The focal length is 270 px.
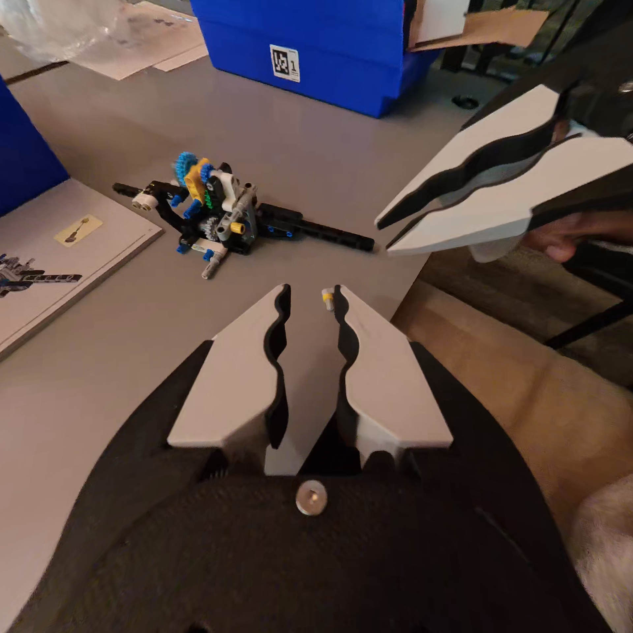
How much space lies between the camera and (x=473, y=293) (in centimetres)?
107.0

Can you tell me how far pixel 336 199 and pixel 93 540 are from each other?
263 mm

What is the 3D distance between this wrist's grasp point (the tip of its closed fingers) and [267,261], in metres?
0.081

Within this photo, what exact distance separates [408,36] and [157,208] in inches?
12.57

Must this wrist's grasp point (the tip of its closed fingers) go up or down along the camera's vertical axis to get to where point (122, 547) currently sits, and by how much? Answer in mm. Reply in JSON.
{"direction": "down", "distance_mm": 53}

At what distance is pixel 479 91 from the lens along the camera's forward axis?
0.361 meters

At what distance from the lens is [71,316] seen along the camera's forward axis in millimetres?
190

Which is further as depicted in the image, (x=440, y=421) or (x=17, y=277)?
(x=17, y=277)

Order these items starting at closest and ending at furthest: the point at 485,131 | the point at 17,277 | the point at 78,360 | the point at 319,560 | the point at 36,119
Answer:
the point at 319,560
the point at 485,131
the point at 78,360
the point at 17,277
the point at 36,119

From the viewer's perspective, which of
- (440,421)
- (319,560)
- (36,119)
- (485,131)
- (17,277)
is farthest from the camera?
(36,119)

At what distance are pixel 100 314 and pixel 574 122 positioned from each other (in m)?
0.310

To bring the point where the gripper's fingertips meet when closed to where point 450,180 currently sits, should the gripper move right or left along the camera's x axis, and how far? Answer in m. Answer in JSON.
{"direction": "right", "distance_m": 0.074}

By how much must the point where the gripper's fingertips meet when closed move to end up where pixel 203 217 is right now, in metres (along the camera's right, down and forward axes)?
(-0.090, -0.064, 0.059)

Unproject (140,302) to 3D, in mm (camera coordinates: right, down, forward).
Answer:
(-131, -11, 197)

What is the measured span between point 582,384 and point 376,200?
21.9 cm

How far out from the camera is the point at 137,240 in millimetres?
220

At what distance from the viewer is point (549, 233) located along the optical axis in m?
0.161

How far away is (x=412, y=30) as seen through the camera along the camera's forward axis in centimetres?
27.7

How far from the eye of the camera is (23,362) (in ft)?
0.570

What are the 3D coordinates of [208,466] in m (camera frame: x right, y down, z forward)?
(-0.024, 0.033, 0.059)

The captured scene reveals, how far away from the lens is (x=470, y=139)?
0.465 feet

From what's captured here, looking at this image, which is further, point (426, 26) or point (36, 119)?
point (36, 119)

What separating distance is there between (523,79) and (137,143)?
34.9 centimetres

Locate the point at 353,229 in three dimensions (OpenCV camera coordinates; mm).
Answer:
(33, -76, 235)

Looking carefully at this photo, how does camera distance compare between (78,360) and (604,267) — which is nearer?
(78,360)

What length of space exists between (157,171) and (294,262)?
0.611 feet

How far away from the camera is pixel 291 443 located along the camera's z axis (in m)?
0.153
